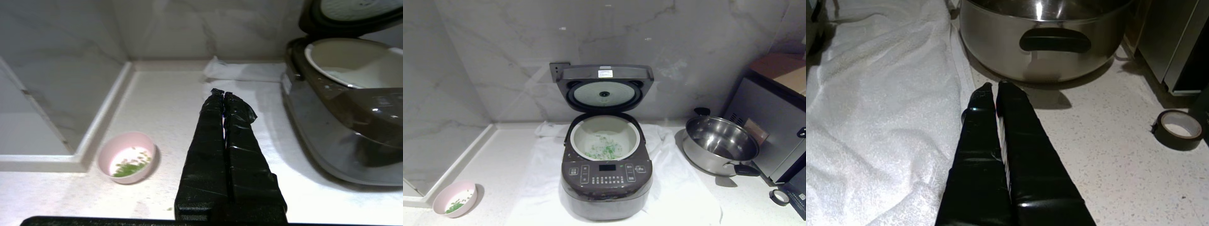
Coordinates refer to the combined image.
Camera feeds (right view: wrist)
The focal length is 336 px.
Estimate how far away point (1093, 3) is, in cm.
53.6
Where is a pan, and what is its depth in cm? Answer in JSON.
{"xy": [1045, 8], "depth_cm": 56.2}
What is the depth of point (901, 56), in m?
0.525
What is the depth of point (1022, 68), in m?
0.437
